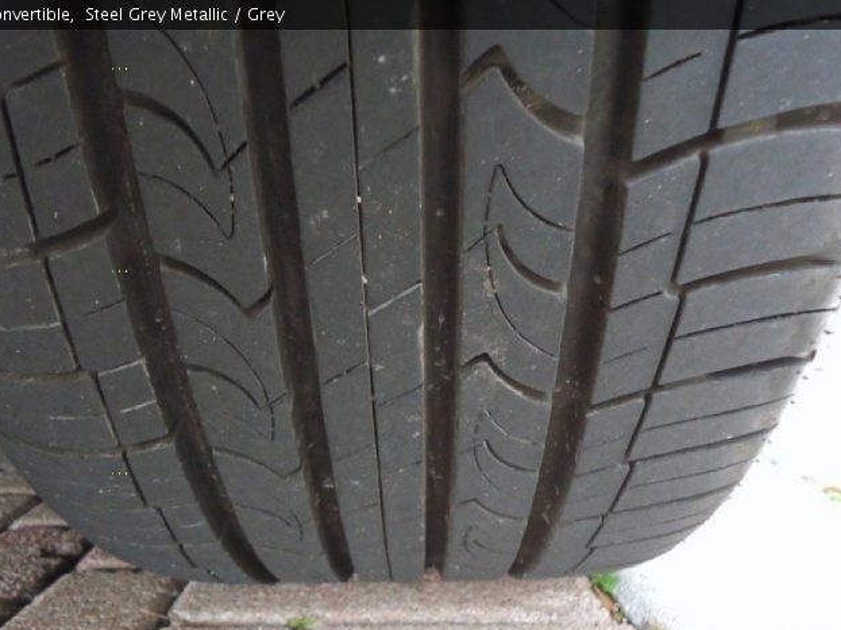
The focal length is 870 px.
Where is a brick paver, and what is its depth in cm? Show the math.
Position in the image: (393, 603)
Edges: (174, 607), (595, 603)
Size in pixels = √((595 − 174)² + (607 − 603)²) = 421 px
True size ≈ 17.7 cm
Depth = focal length × true size ÷ size in pixels = 870 × 17.7 ÷ 421 = 36.6 cm
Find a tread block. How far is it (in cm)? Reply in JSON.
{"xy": [795, 167], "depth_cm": 21.7}
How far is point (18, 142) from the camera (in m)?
0.210
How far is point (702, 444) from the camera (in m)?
0.277
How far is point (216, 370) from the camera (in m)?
0.251
